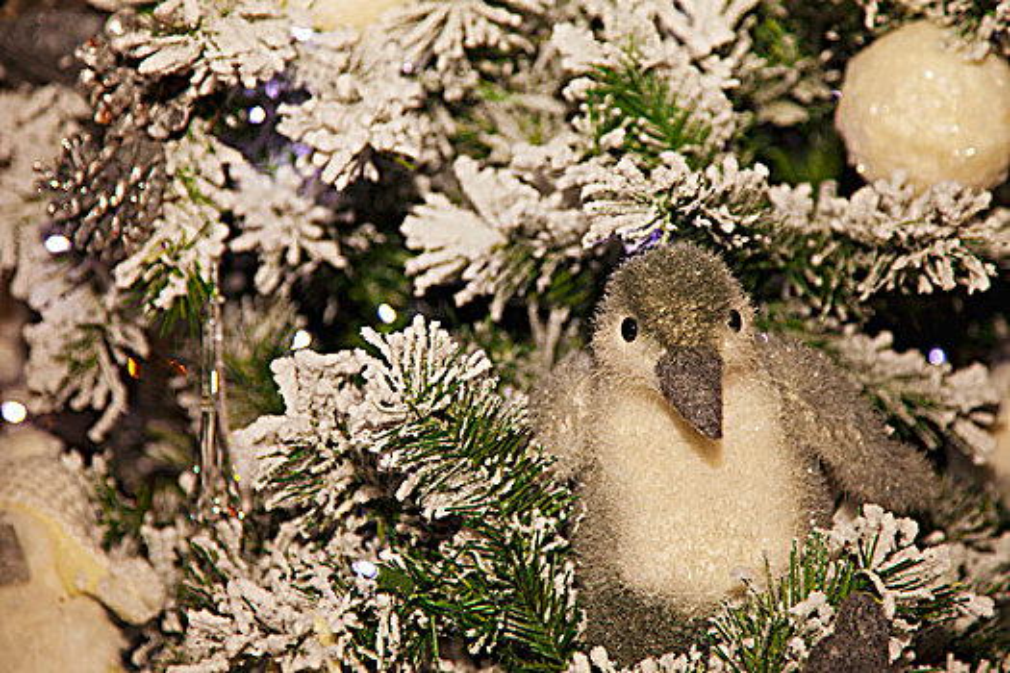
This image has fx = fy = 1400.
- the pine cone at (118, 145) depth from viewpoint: 59 cm
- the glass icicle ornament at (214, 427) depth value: 60 cm
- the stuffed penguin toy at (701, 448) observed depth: 54 cm
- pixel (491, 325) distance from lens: 63 cm
